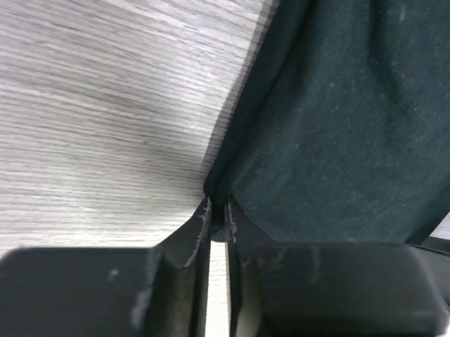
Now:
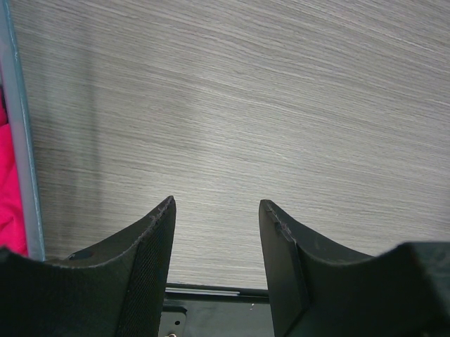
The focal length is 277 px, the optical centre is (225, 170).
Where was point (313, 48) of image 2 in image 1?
out of view
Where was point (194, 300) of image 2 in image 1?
out of view
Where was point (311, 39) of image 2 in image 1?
out of view
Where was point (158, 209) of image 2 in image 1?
on the gripper
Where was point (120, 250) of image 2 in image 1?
on the gripper
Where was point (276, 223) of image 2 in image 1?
on the gripper
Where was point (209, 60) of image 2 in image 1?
out of view
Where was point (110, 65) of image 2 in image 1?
out of view
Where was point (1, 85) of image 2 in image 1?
out of view
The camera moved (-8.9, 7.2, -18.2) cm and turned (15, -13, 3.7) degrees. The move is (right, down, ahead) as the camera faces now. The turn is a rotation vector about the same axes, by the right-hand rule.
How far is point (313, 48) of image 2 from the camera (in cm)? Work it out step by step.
Match in image 1: out of view, so can't triangulate
Estimated depth ≈ 28.7 cm
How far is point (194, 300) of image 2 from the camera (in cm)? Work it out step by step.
Match in image 1: out of view, so can't triangulate
Estimated depth ≈ 33.4 cm
